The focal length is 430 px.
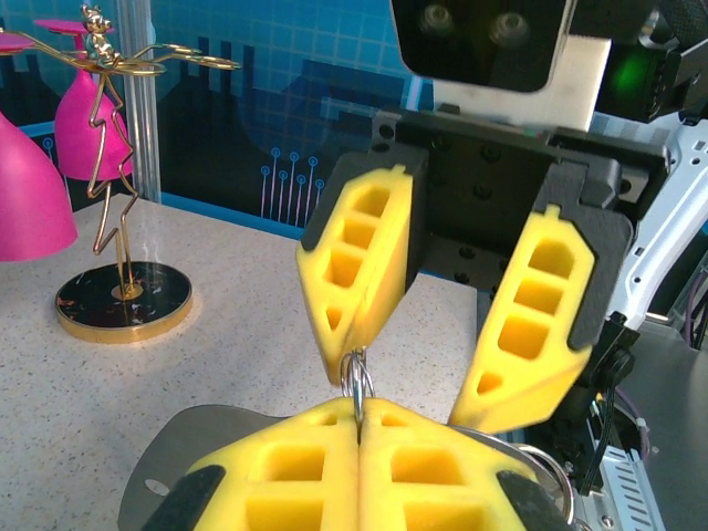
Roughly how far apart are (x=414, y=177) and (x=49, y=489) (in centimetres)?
39.3

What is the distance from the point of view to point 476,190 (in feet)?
0.48

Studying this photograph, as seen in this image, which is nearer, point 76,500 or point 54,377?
point 76,500

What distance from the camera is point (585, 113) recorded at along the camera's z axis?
13.5 cm

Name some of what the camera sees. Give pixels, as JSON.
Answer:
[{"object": "thin silvery keyring", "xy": [356, 378]}]

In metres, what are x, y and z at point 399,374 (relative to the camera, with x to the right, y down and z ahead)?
(0.055, 0.132, 0.518)

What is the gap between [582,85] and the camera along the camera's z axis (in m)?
0.12

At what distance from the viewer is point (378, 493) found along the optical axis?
0.191ft

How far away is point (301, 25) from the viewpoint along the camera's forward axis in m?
0.69

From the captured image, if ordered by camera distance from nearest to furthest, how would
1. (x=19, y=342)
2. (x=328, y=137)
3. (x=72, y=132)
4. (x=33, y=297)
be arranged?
(x=19, y=342)
(x=72, y=132)
(x=33, y=297)
(x=328, y=137)

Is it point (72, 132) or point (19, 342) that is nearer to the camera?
point (19, 342)

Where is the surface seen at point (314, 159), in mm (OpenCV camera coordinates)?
(-71, -190, 781)

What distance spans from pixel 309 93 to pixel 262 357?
462 millimetres

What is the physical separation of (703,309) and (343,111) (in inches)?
26.17

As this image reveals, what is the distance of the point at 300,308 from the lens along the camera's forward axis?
60.5 centimetres

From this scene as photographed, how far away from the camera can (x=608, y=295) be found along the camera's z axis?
105 millimetres

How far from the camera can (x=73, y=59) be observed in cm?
38.4

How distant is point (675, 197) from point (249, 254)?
1.857ft
